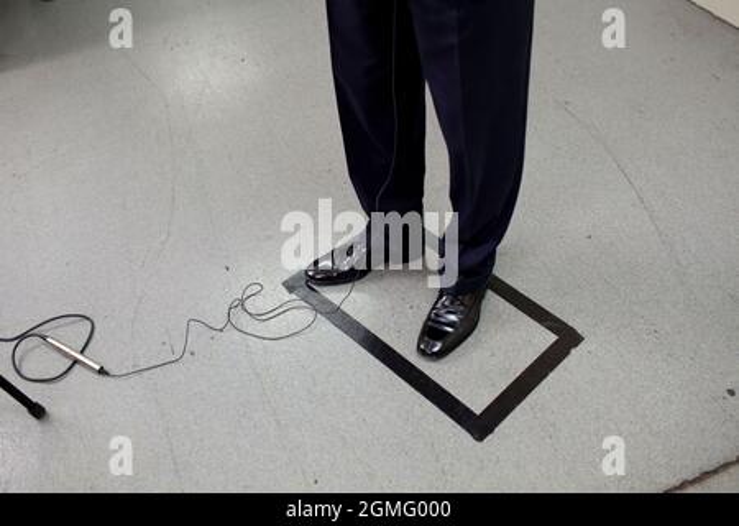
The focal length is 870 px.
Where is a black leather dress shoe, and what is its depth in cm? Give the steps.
Pixel: (450, 322)
Edges: (422, 354), (481, 290)
Size in pixels = sqrt((481 - 422)**2 + (354 - 290)**2) = 87 px
Physical size ~ 20.8 cm
Depth = focal length * physical size / size in pixels = 870 * 20.8 / 87 = 208.0 cm
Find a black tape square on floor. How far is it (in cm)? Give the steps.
Pixel: (437, 390)
Edges: (283, 285), (549, 373)
Size in pixels = sqrt((549 - 283)**2 + (373 - 285)**2) = 280 px
Physical size ~ 66.1 cm
Depth = focal length * physical size / size in pixels = 870 * 66.1 / 280 = 205.4 cm
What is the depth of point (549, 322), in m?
2.113
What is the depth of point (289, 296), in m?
2.220
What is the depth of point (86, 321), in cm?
220.3
